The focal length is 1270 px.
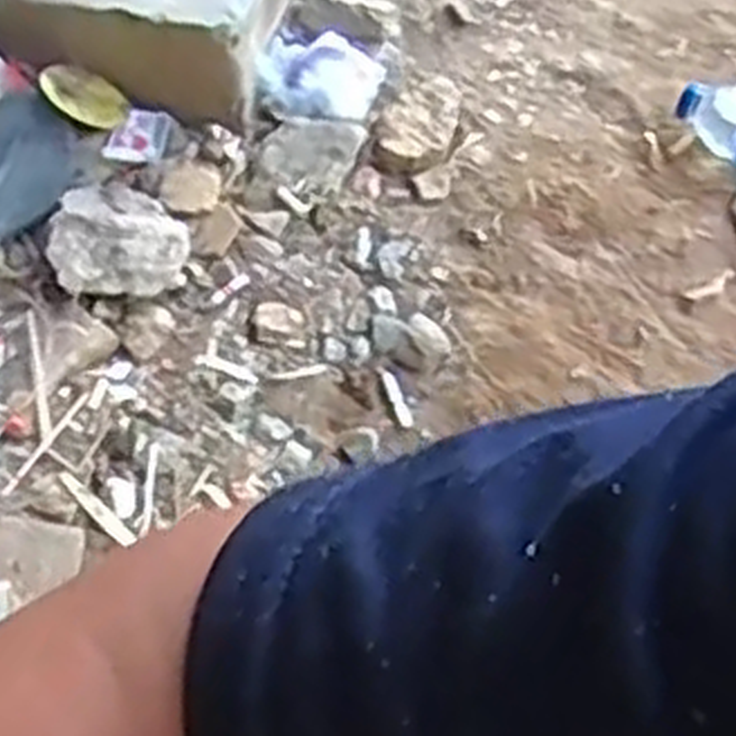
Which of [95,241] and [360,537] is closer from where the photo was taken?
[360,537]

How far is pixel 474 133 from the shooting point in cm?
105.5

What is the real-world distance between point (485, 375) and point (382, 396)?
0.257 ft

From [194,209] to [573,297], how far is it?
0.985ft

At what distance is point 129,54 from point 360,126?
19.4cm

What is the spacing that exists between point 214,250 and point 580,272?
284mm

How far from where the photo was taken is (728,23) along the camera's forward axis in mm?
1167

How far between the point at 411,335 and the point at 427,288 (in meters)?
0.047

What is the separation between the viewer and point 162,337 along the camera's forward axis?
0.938 meters

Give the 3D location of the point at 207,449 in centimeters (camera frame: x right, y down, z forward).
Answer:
(-11.3, 5.7, 89.4)

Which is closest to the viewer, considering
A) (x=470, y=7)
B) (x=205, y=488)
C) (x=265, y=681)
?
(x=265, y=681)

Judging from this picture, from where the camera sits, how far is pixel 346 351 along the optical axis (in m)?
0.940

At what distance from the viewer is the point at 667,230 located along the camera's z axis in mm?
1015

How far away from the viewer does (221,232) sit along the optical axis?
98.1cm

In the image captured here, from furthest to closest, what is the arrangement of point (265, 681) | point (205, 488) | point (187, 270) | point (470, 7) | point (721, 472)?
1. point (470, 7)
2. point (187, 270)
3. point (205, 488)
4. point (265, 681)
5. point (721, 472)

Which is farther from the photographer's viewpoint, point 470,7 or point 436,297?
point 470,7

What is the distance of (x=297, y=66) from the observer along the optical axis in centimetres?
103.9

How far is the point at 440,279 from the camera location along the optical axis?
97.9cm

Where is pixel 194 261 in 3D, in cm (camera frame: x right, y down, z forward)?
(-13.4, -8.2, 97.2)

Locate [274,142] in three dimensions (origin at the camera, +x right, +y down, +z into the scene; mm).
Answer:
(-75, -180, 1006)

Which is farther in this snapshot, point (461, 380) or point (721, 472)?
point (461, 380)

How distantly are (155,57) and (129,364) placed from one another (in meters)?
0.253

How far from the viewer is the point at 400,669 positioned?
21.3cm
